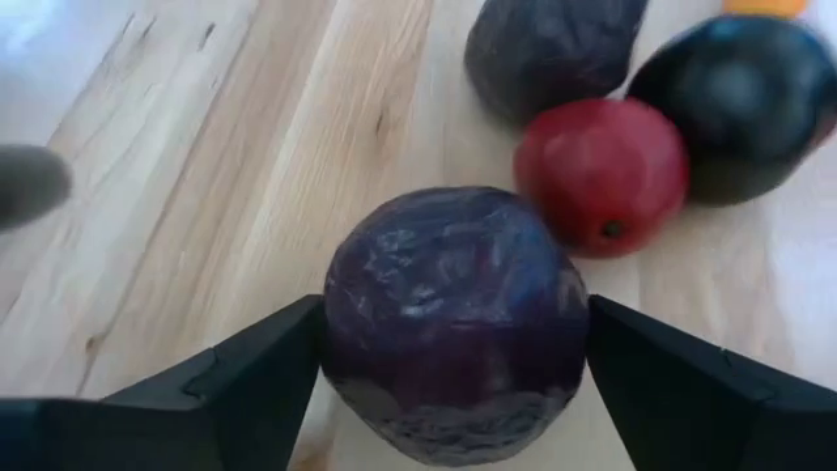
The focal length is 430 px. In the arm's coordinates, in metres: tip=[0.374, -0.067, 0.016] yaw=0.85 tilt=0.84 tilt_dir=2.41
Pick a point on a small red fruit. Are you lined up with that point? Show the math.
Small red fruit: at (603, 170)
Going straight down, the gripper lands at: (460, 313)
Offset right in the image ≈ 0.037 m
Offset up in the image ≈ 0.032 m
Image right, in the arm's axes = (cos(yaw), sin(yaw)) = (cos(0.85), sin(0.85)) = (0.660, 0.751)
Image up, in the arm's axes = (-sin(yaw), cos(yaw)) = (-0.751, 0.660)
Move = offset right × image right + offset up × image up = 0.037 × (0.660, 0.751) + 0.032 × (-0.751, 0.660) = (0.000, 0.049) m
New position = tip + move = (0.374, -0.067) + (0.000, 0.049) = (0.374, -0.018) m
Length of the move = √(0.000² + 0.049²) = 0.049 m
Lined up (within 0.02 m)? 0.049 ≥ 0.02, so no
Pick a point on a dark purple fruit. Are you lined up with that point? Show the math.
Dark purple fruit: at (451, 262)
Going straight down, the gripper lands at: (460, 313)
Offset right in the image ≈ -0.003 m
Offset up in the image ≈ 0.001 m
Image right, in the arm's axes = (cos(yaw), sin(yaw)) = (cos(0.85), sin(0.85)) = (0.660, 0.751)
Image up, in the arm's axes = (-sin(yaw), cos(yaw)) = (-0.751, 0.660)
Move = offset right × image right + offset up × image up = -0.003 × (0.660, 0.751) + 0.001 × (-0.751, 0.660) = (-0.003, -0.002) m
New position = tip + move = (0.374, -0.067) + (-0.003, -0.002) = (0.371, -0.069) m
Length of the move = √((-0.003)² + (-0.002)²) = 0.004 m
Lined up (within 0.02 m)? 0.004 < 0.02, so yes
